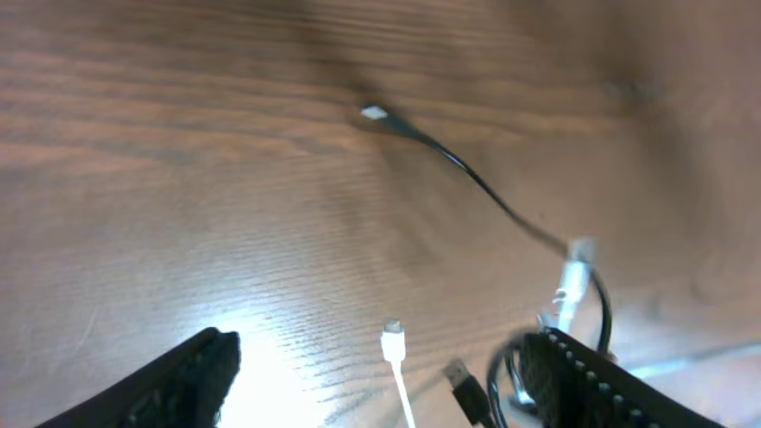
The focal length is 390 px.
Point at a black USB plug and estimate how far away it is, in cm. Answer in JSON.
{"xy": [463, 383], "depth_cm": 33.1}
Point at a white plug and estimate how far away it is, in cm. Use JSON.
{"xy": [392, 345], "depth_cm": 30.1}
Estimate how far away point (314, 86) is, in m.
0.263
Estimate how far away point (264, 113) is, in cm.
25.1
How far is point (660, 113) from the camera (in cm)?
40.9
